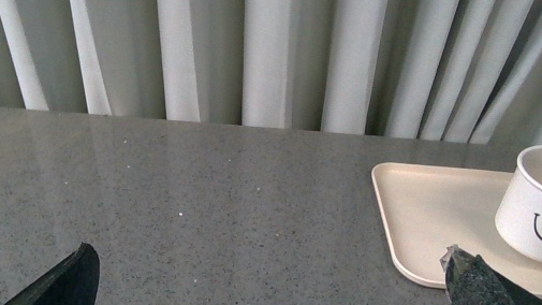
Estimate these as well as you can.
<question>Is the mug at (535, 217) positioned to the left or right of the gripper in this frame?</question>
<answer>Hmm, right.</answer>
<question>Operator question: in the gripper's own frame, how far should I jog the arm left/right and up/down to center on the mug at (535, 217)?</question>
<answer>Shift 27.9 centimeters right and 16.9 centimeters down.</answer>
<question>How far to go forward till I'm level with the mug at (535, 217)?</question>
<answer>24.7 centimeters.</answer>
